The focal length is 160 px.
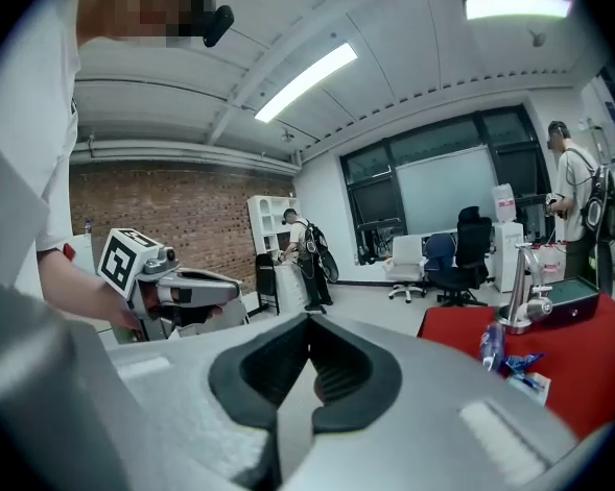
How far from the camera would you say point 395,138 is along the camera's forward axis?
2225mm

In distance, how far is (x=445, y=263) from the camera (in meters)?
1.582

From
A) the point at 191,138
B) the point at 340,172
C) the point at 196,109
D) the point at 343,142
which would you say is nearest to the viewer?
the point at 196,109

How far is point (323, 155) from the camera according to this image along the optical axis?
2.808m

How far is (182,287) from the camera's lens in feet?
0.552

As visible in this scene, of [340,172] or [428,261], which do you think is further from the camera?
[340,172]

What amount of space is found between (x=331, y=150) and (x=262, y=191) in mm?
1516

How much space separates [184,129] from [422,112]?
3.447 metres

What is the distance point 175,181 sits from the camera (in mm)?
1684

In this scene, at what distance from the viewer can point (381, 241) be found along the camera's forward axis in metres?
2.773

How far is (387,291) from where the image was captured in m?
2.333

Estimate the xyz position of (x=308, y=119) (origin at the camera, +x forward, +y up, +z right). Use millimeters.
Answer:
(2008, 1931, 14)

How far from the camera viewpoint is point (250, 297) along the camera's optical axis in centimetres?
241.2

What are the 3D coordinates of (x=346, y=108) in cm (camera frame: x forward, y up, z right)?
(185.1, 203.5, 57.7)

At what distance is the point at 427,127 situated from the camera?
6.086 feet

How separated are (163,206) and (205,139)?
1.170m

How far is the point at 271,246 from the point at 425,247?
2.433 metres

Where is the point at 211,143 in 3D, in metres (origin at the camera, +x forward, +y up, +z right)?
(1.773, 1.431, -1.361)

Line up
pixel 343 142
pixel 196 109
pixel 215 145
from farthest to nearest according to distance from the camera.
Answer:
pixel 343 142, pixel 215 145, pixel 196 109

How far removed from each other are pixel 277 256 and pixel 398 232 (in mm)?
2152

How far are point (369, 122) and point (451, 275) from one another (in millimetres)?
2532

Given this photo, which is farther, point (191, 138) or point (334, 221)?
point (334, 221)
